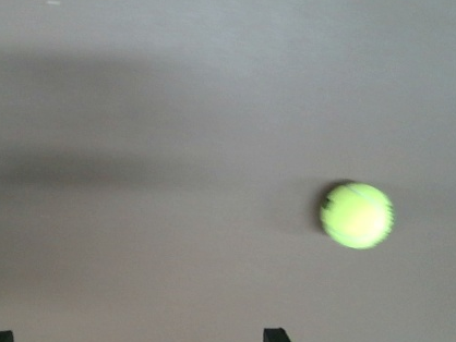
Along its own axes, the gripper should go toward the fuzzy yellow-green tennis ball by 20.5 centimetres to the right and 0.1 centimetres up.
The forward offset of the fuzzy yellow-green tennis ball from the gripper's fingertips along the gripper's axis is 26.1 centimetres.
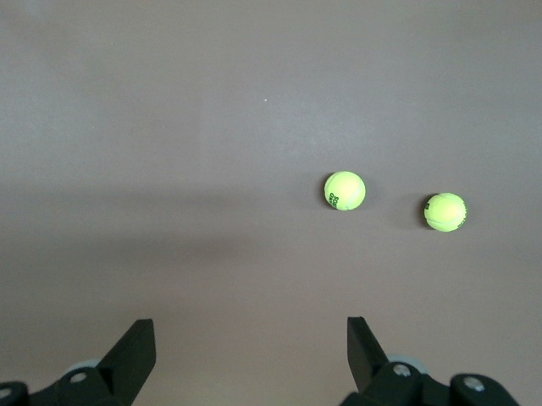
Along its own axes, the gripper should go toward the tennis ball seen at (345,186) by 13.5 centimetres to the right and 4.4 centimetres up.
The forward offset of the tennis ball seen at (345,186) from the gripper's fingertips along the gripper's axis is 39.3 centimetres.
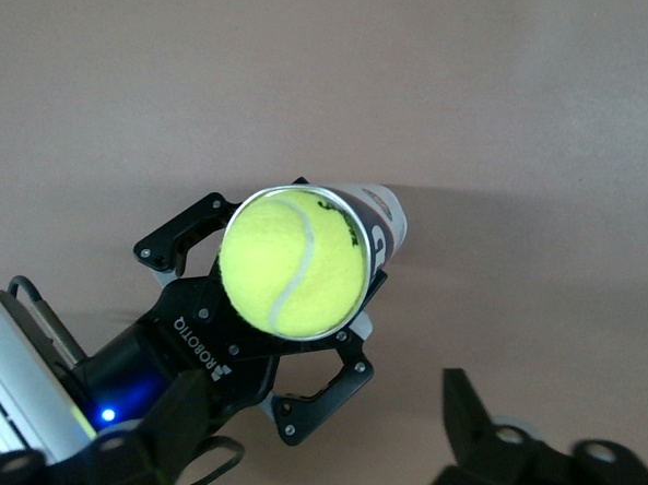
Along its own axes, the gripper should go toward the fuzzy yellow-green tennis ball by 1.4 centimetres to the left and 4.3 centimetres up.
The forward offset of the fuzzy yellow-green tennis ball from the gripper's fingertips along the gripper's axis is 1.8 centimetres.
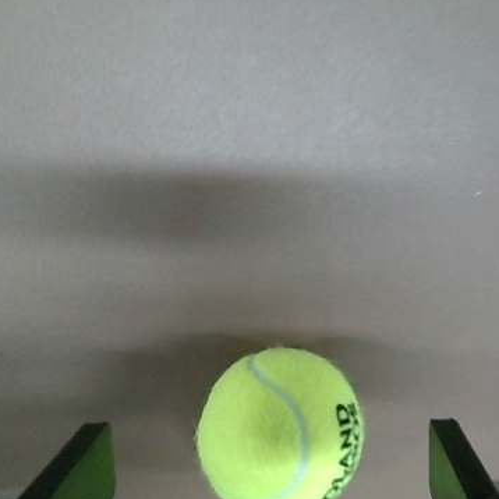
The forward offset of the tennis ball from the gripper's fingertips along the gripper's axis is 3.8 centimetres.
